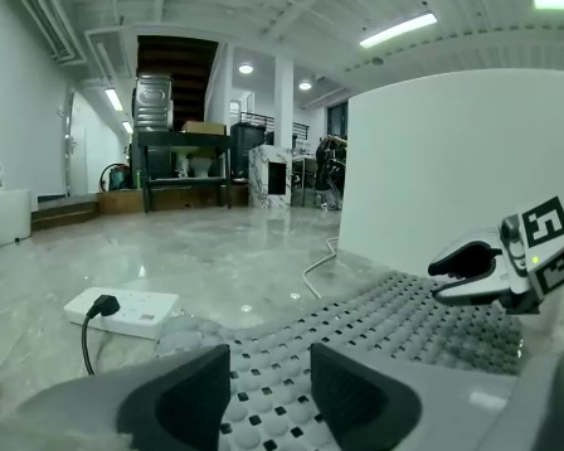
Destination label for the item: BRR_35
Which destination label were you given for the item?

BRR_35

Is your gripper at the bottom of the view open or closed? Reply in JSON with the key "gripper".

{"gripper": "open"}

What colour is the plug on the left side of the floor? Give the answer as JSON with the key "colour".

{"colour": "black"}

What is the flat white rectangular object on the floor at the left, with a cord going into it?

A power strip

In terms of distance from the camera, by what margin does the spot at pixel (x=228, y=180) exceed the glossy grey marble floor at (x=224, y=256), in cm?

148 cm.

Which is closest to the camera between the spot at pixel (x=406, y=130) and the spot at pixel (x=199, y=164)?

The spot at pixel (x=406, y=130).

